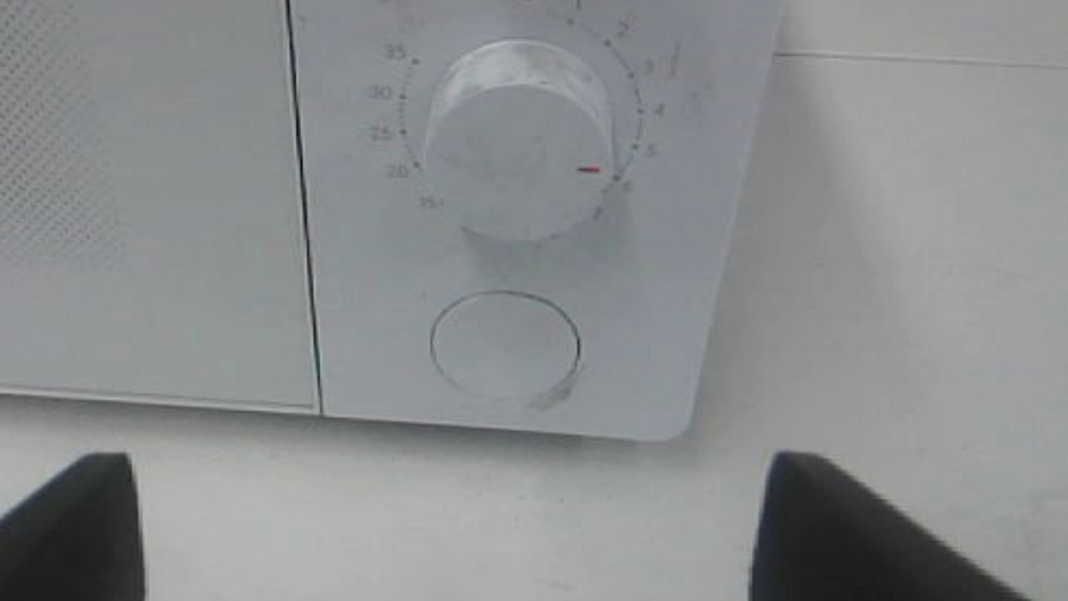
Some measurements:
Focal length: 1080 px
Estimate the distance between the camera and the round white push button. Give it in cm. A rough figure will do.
26
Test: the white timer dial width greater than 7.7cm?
no
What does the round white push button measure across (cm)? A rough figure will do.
3
